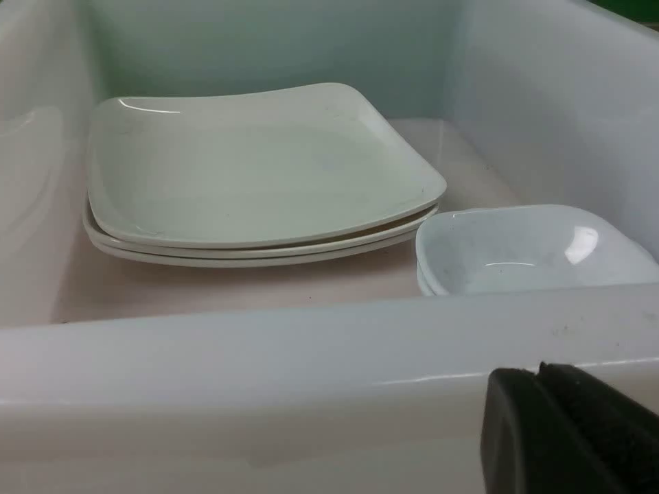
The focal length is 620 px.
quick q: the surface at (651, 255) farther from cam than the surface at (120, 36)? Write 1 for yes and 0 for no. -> 0
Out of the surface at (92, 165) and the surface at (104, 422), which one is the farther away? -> the surface at (92, 165)
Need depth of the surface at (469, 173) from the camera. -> around 21.2 inches
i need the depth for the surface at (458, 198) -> around 19.8 inches
